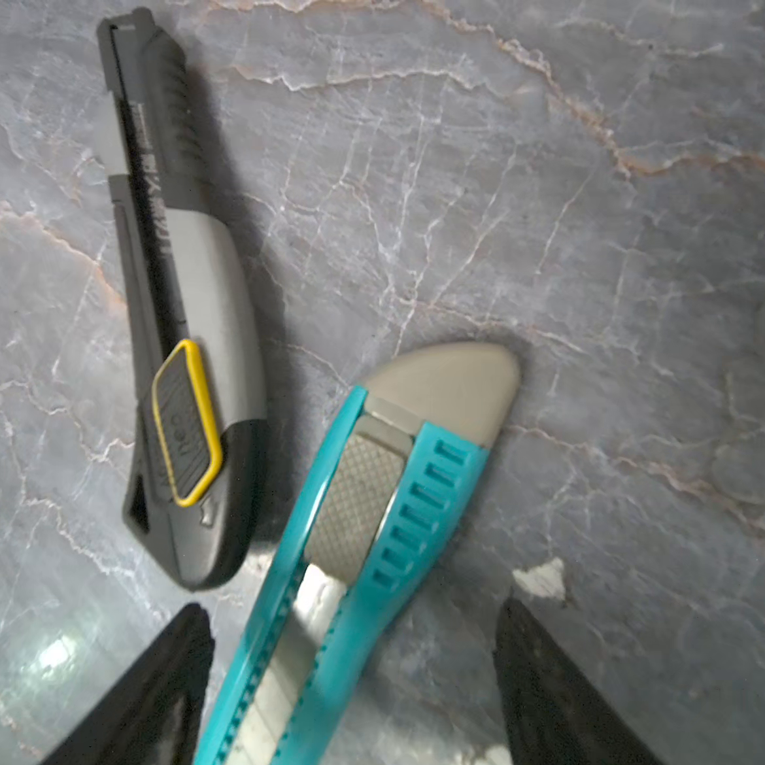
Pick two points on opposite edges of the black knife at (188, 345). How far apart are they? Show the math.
Real span: about 14.0 cm
Opposite edges: (169, 35), (203, 589)
Span in pixels = sqrt((203 - 169)^2 + (589 - 35)^2) = 555 px
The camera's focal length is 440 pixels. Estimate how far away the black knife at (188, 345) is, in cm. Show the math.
Distance = focal length * real span / span in pixels = 440 * 14.0 / 555 = 11.1 cm
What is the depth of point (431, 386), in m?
0.10
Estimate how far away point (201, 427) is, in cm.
10.0
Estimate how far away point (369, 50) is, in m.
0.12
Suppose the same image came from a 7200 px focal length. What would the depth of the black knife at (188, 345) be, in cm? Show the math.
Distance = focal length * real span / span in pixels = 7200 * 14.0 / 555 = 181.6 cm
